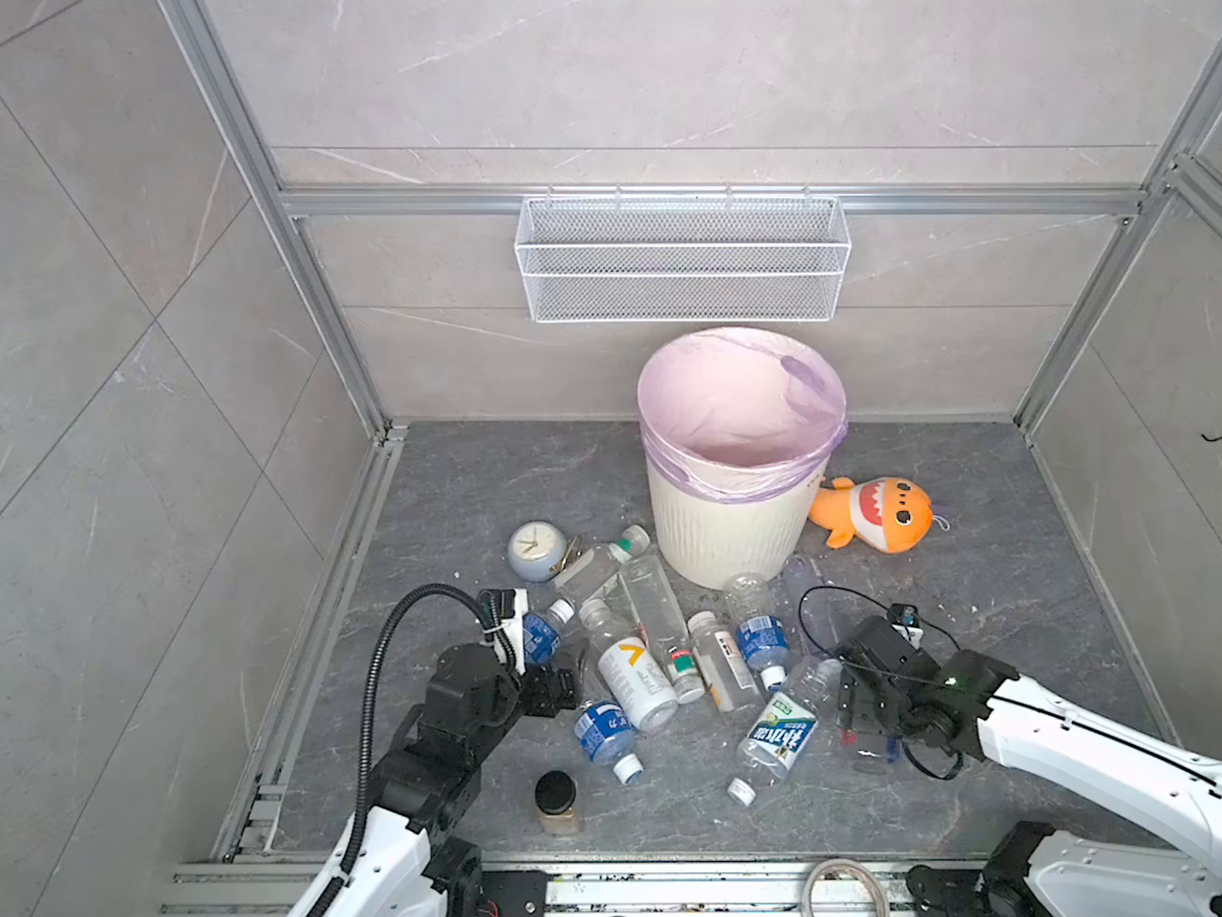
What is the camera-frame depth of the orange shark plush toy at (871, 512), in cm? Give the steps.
Physical span ≈ 10.7 cm
Edge pixels: (869, 548), (873, 477)
Span in pixels = √((873 − 869)² + (548 − 477)²) = 71 px
Focal length ≈ 680 px
Distance = focal length × physical span / span in pixels = 680 × 10.7 / 71 = 102.5 cm
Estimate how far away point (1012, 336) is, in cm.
112.6
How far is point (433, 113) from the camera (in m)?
0.855
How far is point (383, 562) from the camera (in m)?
1.051
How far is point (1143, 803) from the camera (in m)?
0.480
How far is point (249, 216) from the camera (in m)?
0.901
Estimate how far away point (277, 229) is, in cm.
93.6
